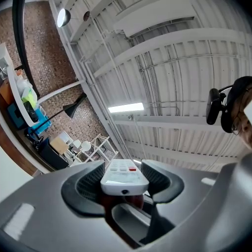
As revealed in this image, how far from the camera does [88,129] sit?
2.591 meters

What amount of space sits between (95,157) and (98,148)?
89.2 cm

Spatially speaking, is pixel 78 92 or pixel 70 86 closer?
pixel 70 86

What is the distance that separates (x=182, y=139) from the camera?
2.223m

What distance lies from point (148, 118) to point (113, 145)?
2.355 m

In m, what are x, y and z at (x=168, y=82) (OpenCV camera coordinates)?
(1.031, -1.019, 1.517)

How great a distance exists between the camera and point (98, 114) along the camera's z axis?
2.915 metres

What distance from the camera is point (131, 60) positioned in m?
1.548

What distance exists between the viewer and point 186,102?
156.2 cm

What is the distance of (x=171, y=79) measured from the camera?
4.694 ft

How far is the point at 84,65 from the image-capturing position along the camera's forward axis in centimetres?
184.3

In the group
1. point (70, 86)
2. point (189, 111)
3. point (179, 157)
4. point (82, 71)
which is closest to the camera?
point (189, 111)

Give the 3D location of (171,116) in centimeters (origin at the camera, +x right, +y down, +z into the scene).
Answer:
(129.2, -26.9, 197.6)

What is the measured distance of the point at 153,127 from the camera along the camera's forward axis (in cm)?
260.2

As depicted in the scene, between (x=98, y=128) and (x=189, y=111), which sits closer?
(x=189, y=111)

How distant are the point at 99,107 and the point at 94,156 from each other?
2.016 m

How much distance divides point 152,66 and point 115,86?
136.1 centimetres
